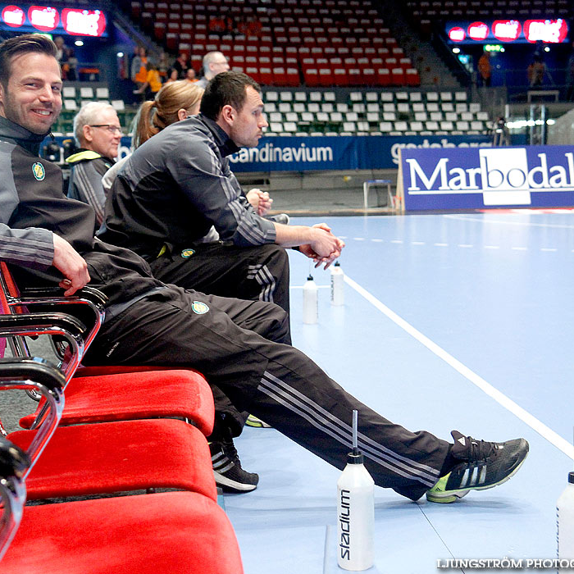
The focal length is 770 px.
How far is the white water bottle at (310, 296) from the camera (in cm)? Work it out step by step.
Endpoints: (310, 274), (310, 324)
True span ≈ 33.1 cm
Span in the image = 324 - 274 = 50 px
Depth = focal length · true span / span in the image = 770 · 33.1 / 50 = 509.7 cm
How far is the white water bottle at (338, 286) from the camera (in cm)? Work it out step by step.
Endpoints: (337, 261), (338, 305)
True span ≈ 32.3 cm
Span in the image = √((338 - 337)² + (305 - 261)²) = 44 px
Depth = focal length · true span / span in the image = 770 · 32.3 / 44 = 565.2 cm
